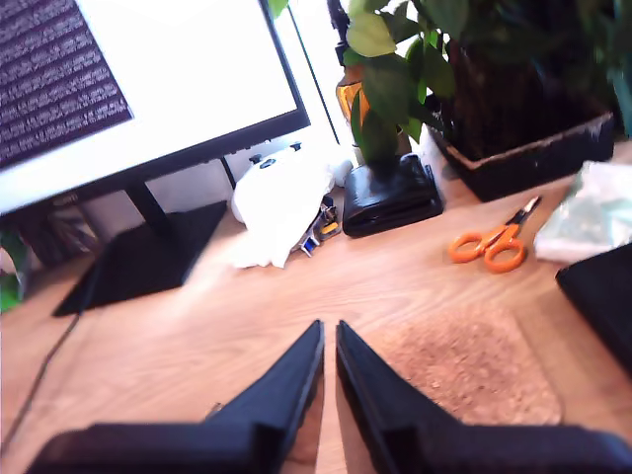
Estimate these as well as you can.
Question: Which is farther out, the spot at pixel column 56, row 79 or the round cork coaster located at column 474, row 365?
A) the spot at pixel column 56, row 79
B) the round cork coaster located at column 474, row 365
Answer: A

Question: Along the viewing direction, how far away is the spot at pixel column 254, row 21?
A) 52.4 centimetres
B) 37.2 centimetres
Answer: B

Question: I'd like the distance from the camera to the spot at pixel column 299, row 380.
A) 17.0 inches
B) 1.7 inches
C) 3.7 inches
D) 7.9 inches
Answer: C

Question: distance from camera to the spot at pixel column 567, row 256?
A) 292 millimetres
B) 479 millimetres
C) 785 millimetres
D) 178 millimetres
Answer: A

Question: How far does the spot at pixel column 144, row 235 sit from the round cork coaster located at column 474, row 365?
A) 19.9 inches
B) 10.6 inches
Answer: A

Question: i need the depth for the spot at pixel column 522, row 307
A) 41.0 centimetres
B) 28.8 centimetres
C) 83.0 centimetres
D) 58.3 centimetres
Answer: B

